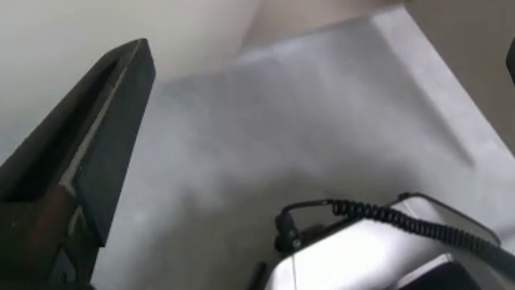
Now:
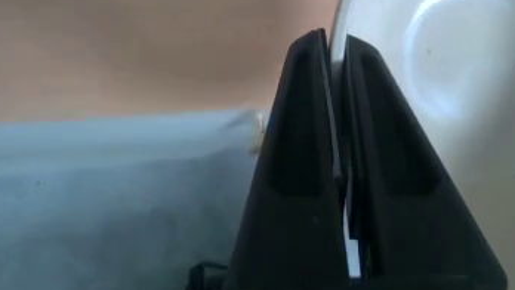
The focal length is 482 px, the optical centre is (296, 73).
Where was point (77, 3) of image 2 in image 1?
out of view
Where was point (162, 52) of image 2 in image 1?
out of view
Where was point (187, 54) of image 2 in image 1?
out of view
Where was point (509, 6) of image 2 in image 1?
out of view
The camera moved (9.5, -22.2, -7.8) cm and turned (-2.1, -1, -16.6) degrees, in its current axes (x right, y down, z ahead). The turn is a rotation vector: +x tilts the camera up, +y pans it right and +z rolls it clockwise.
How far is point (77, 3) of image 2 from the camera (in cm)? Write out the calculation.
Same point in image 1: out of view, so can't triangulate
Estimated depth ≈ 20.4 cm
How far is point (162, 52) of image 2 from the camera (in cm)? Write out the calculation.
Same point in image 1: out of view, so can't triangulate
Estimated depth ≈ 21.7 cm
